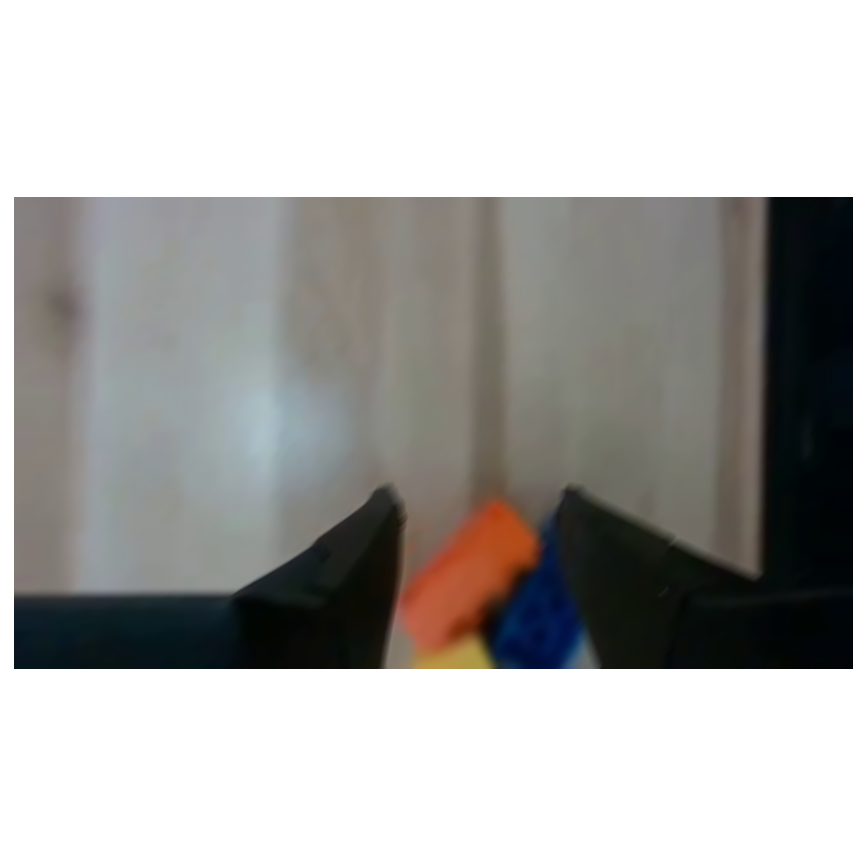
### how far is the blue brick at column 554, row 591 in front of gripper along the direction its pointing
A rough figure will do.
45mm

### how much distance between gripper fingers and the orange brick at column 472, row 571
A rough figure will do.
66mm

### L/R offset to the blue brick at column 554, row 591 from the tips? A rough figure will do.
Right 38mm

